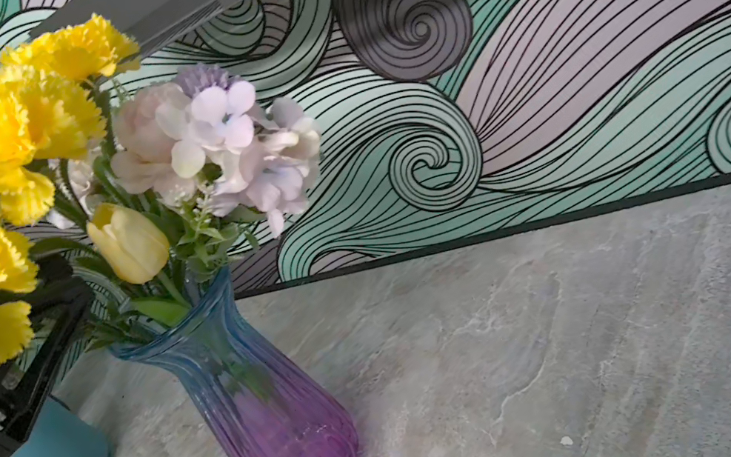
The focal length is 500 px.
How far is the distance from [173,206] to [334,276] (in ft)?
1.395

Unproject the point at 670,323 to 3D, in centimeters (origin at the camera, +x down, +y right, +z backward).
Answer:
(7.7, 25.5, -43.1)

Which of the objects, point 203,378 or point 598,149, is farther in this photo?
point 598,149

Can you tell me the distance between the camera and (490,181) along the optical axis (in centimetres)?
61.7

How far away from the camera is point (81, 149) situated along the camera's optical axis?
22.2 centimetres

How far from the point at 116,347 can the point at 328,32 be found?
15.18 inches

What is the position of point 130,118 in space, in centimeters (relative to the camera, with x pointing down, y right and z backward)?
(-5.5, -12.9, -27.3)

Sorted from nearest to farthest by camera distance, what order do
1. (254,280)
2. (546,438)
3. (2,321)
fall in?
(2,321), (546,438), (254,280)

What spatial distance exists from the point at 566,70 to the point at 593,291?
0.207 meters

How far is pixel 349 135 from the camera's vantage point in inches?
24.44

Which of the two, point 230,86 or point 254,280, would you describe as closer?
point 230,86

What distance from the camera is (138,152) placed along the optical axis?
0.272 meters

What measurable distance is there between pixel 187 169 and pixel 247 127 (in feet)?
0.127

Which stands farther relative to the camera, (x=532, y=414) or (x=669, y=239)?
(x=669, y=239)

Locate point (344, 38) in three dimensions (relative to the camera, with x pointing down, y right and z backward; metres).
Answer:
(-0.185, -0.025, -0.563)

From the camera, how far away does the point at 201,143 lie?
27.0cm

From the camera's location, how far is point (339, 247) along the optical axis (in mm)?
716

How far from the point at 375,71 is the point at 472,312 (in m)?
0.267

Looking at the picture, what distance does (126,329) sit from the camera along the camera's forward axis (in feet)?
1.017

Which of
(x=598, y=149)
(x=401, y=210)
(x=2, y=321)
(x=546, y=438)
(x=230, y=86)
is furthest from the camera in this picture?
(x=401, y=210)

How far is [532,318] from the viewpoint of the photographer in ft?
1.619

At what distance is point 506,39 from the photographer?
0.532 metres

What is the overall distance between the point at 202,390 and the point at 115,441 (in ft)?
1.213
